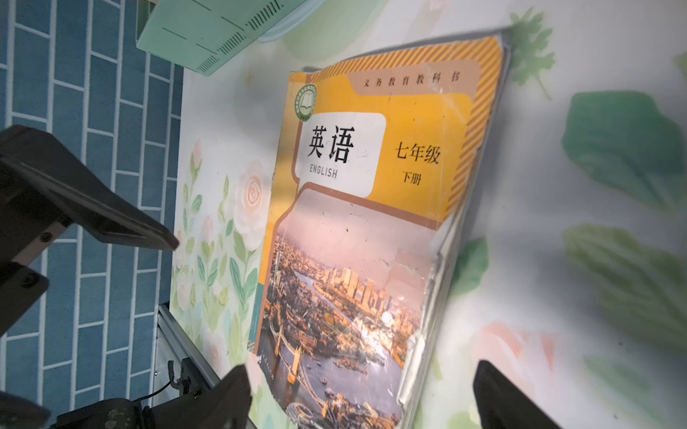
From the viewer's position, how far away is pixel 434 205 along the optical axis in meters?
0.151

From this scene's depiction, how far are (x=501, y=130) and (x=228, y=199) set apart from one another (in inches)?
13.13

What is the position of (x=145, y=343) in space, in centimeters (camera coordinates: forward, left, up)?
(57.8, 42.7, -26.0)

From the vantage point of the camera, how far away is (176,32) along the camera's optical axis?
1.068 ft

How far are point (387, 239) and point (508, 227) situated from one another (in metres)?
0.069

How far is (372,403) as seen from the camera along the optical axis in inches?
6.92

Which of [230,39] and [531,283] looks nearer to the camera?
[531,283]

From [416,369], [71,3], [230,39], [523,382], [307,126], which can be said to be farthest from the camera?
[71,3]

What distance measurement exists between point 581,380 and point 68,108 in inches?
28.13

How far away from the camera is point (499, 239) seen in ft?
0.441

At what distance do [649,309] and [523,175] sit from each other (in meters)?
0.068

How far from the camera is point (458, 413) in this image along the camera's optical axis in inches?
5.68

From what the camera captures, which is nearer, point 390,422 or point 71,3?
point 390,422

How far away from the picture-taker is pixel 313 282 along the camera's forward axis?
0.217 meters

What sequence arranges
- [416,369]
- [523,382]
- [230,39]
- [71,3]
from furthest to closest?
[71,3], [230,39], [416,369], [523,382]

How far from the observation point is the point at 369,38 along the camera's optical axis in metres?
0.201

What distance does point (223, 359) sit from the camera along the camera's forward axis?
35.7cm

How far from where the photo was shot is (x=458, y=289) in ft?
0.483

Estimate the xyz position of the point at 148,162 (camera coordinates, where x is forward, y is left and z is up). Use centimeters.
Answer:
(55.1, 39.4, 9.8)

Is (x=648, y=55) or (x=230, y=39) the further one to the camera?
(x=230, y=39)

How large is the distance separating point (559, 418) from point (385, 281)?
10.2 centimetres

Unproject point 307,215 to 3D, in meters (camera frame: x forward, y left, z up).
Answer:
(0.228, 0.030, -0.001)

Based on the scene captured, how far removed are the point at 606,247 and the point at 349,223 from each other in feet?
0.453
